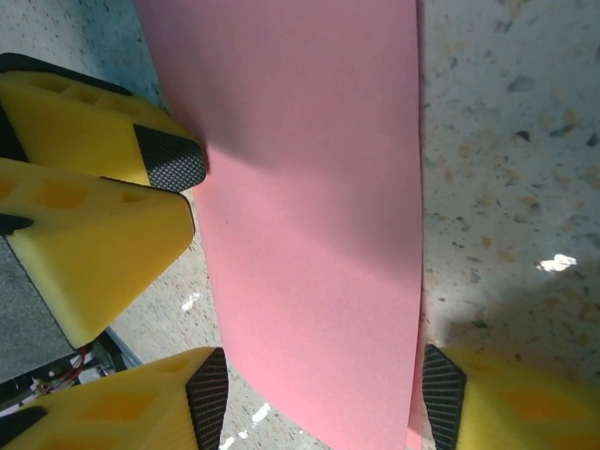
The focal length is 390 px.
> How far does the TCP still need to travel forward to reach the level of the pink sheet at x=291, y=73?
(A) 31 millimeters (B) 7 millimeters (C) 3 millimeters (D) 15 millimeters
(A) 31 millimeters
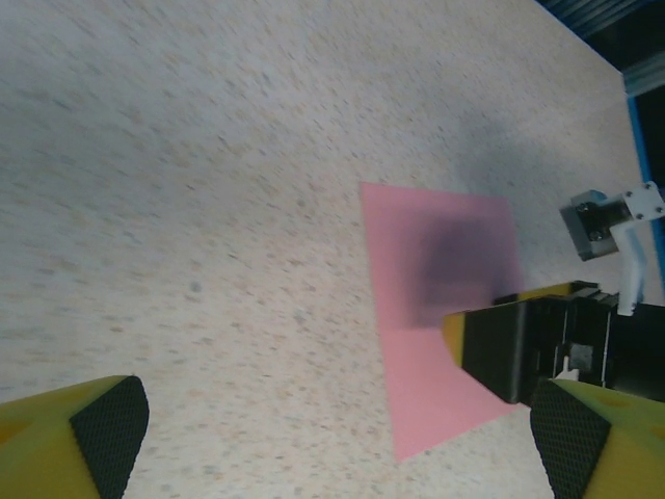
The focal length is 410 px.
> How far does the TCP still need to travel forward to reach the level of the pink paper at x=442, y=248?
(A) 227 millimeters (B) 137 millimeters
(A) 227 millimeters
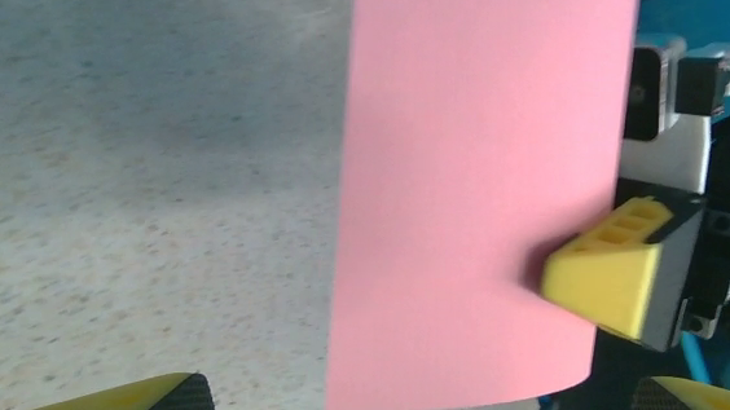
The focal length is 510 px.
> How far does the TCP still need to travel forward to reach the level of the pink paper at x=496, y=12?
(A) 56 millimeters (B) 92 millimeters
(B) 92 millimeters
